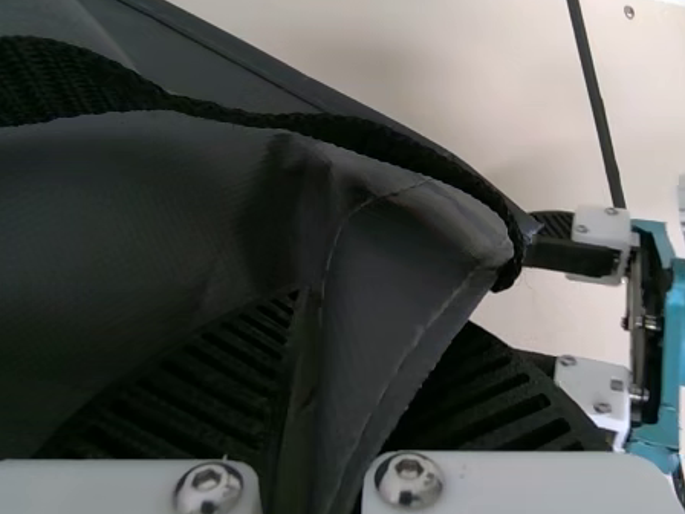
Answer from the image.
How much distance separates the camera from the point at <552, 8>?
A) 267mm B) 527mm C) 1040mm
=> B
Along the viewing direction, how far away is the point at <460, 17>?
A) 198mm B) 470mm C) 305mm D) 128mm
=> B
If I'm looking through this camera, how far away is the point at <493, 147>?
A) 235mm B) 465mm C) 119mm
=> B
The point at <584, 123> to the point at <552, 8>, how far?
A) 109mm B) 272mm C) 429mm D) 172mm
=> A
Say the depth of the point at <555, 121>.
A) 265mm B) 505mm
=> B
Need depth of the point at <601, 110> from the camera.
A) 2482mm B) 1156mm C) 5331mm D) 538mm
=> D
